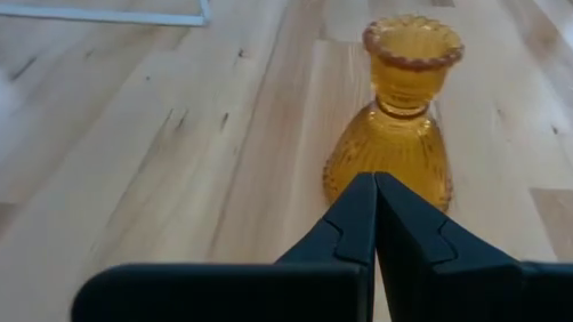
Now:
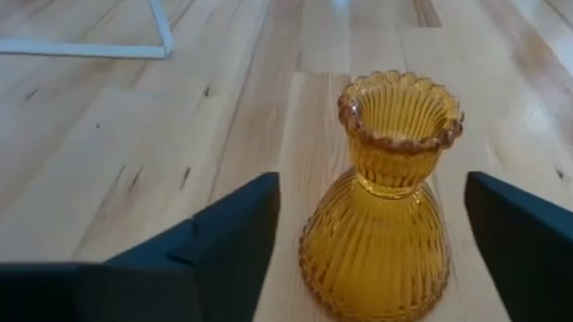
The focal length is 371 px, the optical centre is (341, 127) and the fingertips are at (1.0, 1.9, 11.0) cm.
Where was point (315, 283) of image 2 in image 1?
[336, 198]
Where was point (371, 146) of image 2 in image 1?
[389, 64]
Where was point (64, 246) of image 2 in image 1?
[126, 169]
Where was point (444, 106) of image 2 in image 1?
[449, 40]
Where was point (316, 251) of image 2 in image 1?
[337, 175]
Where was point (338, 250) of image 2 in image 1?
[357, 170]
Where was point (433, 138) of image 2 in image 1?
[439, 58]
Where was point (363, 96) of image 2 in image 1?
[383, 32]
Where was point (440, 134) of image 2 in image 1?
[444, 56]
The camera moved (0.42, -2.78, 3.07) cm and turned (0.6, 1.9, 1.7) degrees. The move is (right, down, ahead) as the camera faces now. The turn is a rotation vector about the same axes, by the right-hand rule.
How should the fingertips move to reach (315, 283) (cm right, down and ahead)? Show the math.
In image 1: (336, 198)
Lens distortion: small
Without the rotation = (336, 198) rotated by (-0.6, -1.9, -1.7) degrees = (326, 202)
Parallax in y = 202 - 283 = -81 px
Pixels from centre = 202 - 127 = 75 px
Depth = (focal length * move down - pixels from centre * move ahead) / parallax = (371 * (-2.78) - 75 * 3.07) / (-81) = (-1031.38 - 230.25) / (-81) = -1261.63 / (-81) = 15.6 cm
Right of the camera = (x - centre x) * depth / focal length = (315 - 341) * 15.6 / 371 = -1.1 cm
Down from the camera = (y - centre y) * depth / focal length = (283 - 127) * 15.6 / 371 = 6.6 cm
Offset = (right, down, depth) - fingertips = (-1.1, 6.6, 15.6) - (1.0, 1.9, 11.0) = (-2.1, 4.7, 4.6) cm
Is that point where the fingertips would close? no
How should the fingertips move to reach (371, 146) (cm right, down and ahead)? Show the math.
In image 1: (389, 64)
Lens distortion: small
Without the rotation = (389, 64) rotated by (-0.6, -1.9, -1.7) degrees = (375, 67)
Parallax in y = 67 - 146 = -79 px
Pixels from centre = 67 - 127 = -60 px
Depth = (focal length * move down - pixels from centre * move ahead) / parallax = (371 * (-2.78) - (-60) * 3.07) / (-79) = (-1031.38 - (-184.2)) / (-79) = -847.18 / (-79) = 10.7 cm
Right of the camera = (x - centre x) * depth / focal length = (371 - 341) * 10.7 / 371 = 0.9 cm
Down from the camera = (y - centre y) * depth / focal length = (146 - 127) * 10.7 / 371 = 0.5 cm
Offset = (right, down, depth) - fingertips = (0.9, 0.5, 10.7) - (1.0, 1.9, 11.0) = (-0.1, -1.4, -0.3) cm
Is that point where the fingertips would close? maybe
